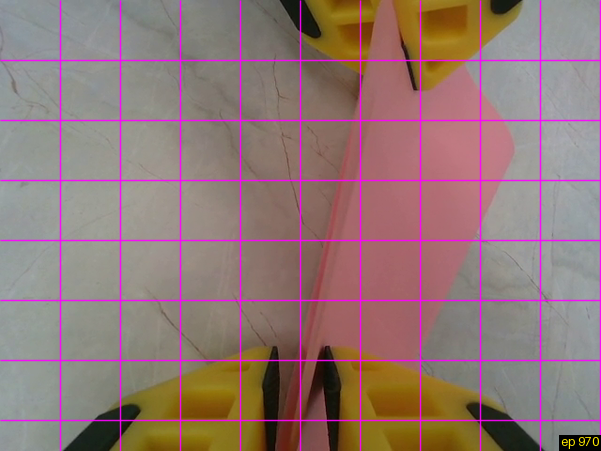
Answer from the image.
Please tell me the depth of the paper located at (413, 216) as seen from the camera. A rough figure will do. about 5 inches
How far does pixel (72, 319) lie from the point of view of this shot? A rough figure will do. about 4 inches
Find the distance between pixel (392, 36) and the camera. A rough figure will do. about 4 inches
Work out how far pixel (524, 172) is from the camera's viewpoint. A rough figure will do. about 6 inches
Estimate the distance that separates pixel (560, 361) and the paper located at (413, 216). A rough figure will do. about 3 inches
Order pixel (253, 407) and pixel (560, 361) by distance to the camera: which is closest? pixel (253, 407)
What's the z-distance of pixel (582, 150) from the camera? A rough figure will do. about 7 inches
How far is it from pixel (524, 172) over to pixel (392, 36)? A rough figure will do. about 4 inches
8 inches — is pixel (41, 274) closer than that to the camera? yes
